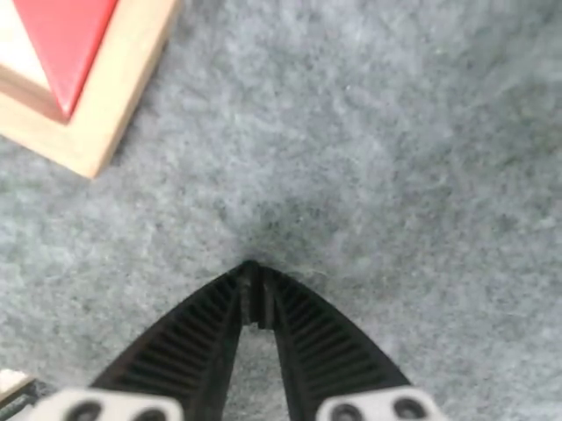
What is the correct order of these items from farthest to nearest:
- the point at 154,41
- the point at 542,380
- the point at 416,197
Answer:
the point at 542,380 > the point at 416,197 > the point at 154,41

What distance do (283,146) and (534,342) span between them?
0.100 meters

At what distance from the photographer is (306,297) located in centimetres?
10.5

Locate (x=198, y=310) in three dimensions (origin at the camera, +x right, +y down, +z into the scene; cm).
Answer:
(-2.3, 2.5, 9.9)

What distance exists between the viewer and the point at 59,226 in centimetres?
10.9

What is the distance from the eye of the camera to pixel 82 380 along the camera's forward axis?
0.130m

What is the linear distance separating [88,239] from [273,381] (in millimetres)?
71

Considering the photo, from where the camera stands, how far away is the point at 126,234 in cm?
10.9

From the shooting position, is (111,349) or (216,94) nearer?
(216,94)

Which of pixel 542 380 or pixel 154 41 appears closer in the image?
pixel 154 41

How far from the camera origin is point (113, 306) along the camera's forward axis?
0.119m

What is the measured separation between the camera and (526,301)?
0.118 metres

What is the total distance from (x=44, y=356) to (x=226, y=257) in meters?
0.070

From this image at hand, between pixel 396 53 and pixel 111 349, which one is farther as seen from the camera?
pixel 111 349

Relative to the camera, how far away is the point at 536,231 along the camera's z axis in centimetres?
10.9

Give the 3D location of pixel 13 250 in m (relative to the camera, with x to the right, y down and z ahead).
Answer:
(-0.078, 0.011, 0.111)

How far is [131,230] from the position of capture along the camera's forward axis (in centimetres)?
10.9

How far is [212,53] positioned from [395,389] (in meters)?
0.082

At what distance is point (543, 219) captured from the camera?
0.353 ft

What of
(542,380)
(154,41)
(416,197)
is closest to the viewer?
(154,41)

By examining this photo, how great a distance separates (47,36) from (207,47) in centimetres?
3.3

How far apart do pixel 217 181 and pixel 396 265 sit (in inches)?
2.18

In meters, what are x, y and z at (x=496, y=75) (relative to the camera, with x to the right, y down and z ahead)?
(0.049, -0.032, 0.094)
